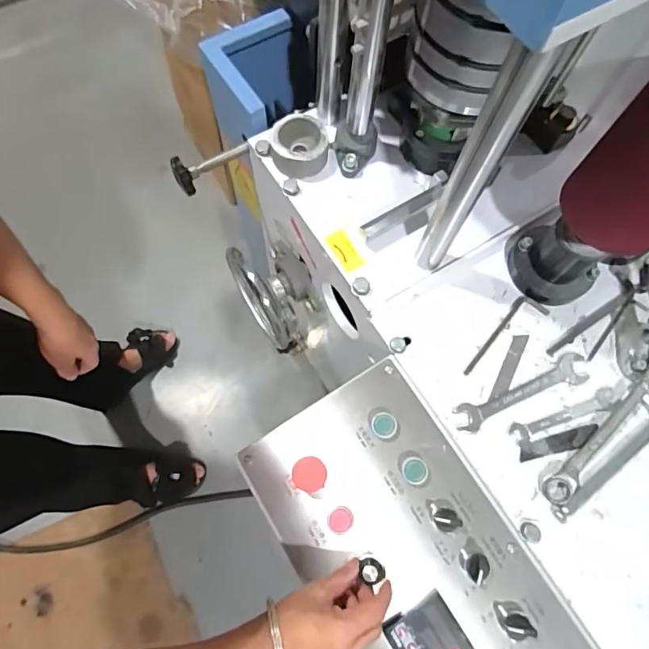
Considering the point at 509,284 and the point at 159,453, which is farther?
the point at 159,453

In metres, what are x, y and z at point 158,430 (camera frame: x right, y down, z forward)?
(-0.443, 0.285, 1.186)

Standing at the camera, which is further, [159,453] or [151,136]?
[151,136]

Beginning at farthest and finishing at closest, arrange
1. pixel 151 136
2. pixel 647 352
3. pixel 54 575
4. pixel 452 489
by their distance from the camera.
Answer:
pixel 151 136, pixel 54 575, pixel 647 352, pixel 452 489

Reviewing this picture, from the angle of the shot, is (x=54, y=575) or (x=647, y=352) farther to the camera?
(x=54, y=575)

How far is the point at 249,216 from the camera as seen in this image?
4.586 ft

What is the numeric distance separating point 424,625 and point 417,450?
0.177m

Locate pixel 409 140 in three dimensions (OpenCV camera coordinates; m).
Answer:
(0.114, -0.248, 0.615)

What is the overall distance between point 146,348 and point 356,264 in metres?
0.780

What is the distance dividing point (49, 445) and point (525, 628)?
2.265 ft

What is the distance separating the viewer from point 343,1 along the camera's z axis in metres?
0.492

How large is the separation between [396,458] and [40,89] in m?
1.878

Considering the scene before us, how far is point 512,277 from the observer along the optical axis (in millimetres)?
612

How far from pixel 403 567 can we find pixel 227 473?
75.8cm

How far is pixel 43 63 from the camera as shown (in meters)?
1.653

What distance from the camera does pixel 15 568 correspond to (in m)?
1.051

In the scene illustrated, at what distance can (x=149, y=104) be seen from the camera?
1581 mm

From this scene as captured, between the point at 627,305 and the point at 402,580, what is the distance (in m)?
0.440

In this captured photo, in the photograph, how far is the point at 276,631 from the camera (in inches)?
16.23

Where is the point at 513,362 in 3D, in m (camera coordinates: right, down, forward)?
(0.232, 0.047, 0.554)

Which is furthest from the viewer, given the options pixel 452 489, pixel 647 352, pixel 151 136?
pixel 151 136

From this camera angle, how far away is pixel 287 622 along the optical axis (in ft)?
1.338

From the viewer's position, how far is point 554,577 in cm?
47.3
